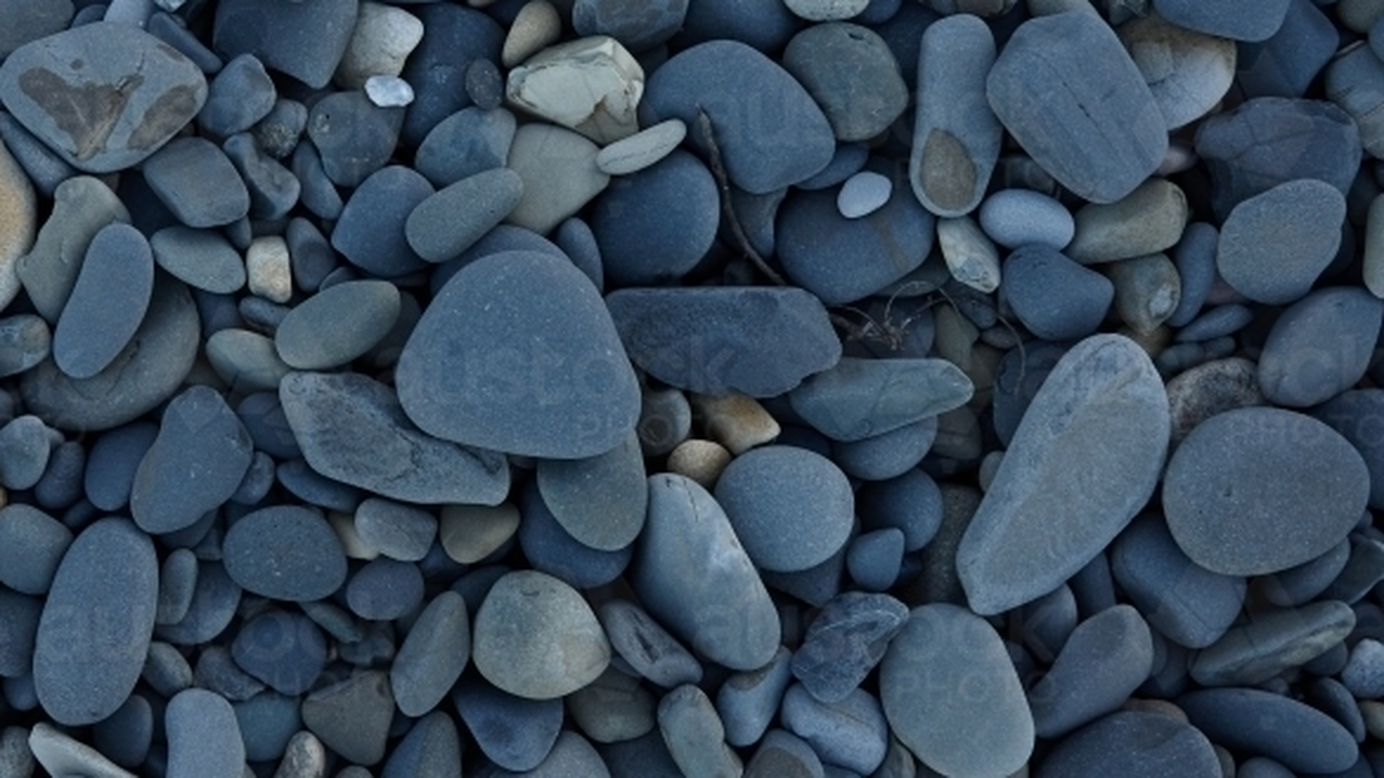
what's the real distance the pebble near 1068,474 to the large rock near 519,362
In inches, please.
5.6

How far would I have to move to get from the spot at pixel 561,772 to the spot at pixel 550,296 in a straight line? In inches, please.
4.5

Compute the depth of the spot at pixel 1124,117 in camera coordinates. In inches, please.
21.9

How far does the camera sit from the pebble near 1068,474? In inches, please.
22.0

Distance, the spot at pixel 1124,117 to the spot at pixel 876,185? In inches, please.
2.4

